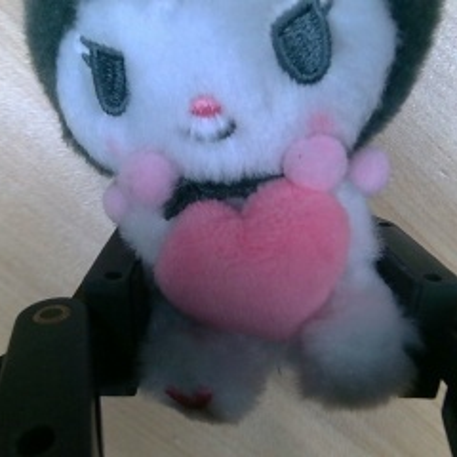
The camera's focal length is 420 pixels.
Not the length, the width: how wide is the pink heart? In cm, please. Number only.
2.7
